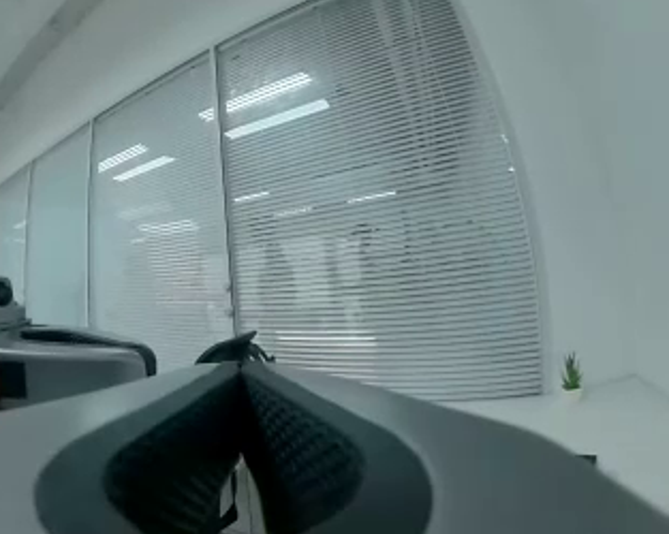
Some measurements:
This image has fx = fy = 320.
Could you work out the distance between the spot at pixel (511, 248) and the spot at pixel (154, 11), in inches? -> The 3D distance between the spot at pixel (511, 248) and the spot at pixel (154, 11) comes to 94.0 in.
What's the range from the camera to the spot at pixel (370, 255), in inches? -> The spot at pixel (370, 255) is at a depth of 47.3 in.
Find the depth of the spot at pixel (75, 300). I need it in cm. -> In camera coordinates, the spot at pixel (75, 300) has a depth of 171.9 cm.
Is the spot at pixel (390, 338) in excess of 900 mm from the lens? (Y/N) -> Y
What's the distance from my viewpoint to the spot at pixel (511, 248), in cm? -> Seen from the camera, the spot at pixel (511, 248) lies at a depth of 107.6 cm.
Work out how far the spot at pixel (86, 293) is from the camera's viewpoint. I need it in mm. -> The distance between the lens and the spot at pixel (86, 293) is 1672 mm.
